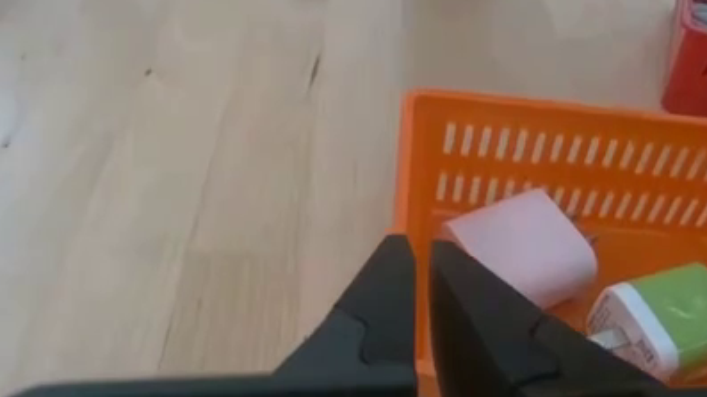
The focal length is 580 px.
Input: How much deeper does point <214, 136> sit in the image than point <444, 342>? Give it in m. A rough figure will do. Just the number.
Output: 0.19
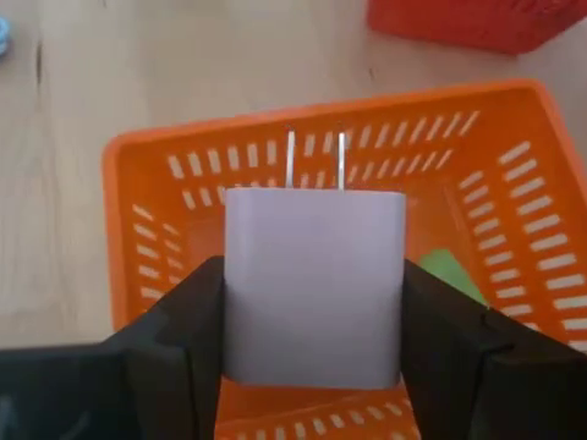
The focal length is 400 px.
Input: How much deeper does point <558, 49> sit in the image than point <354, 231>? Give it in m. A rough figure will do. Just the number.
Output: 0.14
